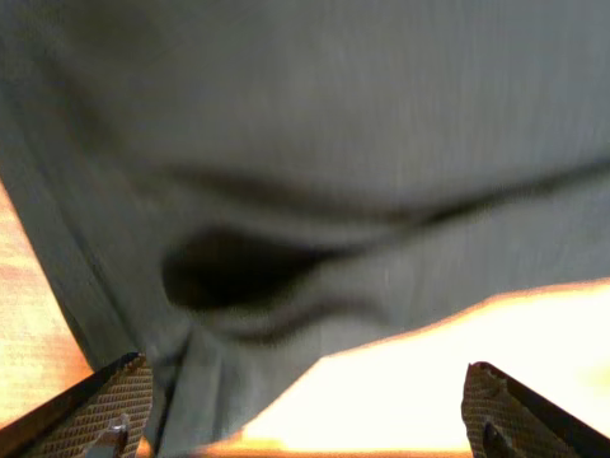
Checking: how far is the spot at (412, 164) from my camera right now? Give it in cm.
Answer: 18.2 cm
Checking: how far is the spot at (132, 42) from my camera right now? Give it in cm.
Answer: 14.3 cm
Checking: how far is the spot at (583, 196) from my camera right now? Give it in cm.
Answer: 20.5 cm
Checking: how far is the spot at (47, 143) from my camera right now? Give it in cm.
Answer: 15.4 cm
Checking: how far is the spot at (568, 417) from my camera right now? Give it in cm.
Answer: 6.6 cm
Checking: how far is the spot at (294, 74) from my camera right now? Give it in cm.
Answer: 15.6 cm
